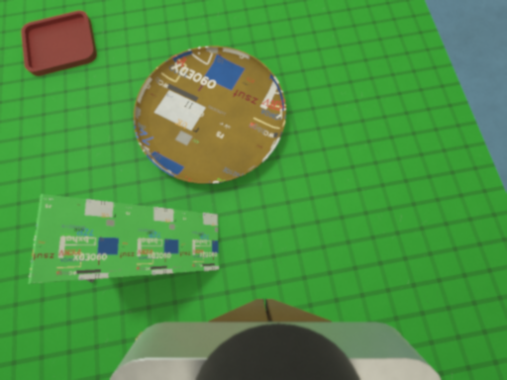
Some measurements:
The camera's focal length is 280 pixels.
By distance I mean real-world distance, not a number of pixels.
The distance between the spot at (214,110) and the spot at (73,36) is 24.8 centimetres.
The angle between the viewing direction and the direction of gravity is 15 degrees.
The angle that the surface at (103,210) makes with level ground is 49 degrees.
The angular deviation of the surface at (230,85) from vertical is 90 degrees.
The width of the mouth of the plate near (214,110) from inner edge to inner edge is 19.5 centimetres.
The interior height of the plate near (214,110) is 1.3 centimetres.
